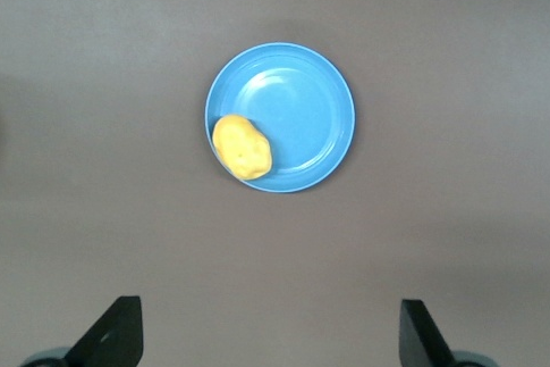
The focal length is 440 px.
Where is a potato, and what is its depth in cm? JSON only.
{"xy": [243, 147], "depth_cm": 55.8}
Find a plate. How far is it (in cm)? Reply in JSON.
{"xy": [302, 106], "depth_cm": 59.9}
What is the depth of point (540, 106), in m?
0.596
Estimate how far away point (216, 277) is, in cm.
63.9
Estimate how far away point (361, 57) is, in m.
0.597
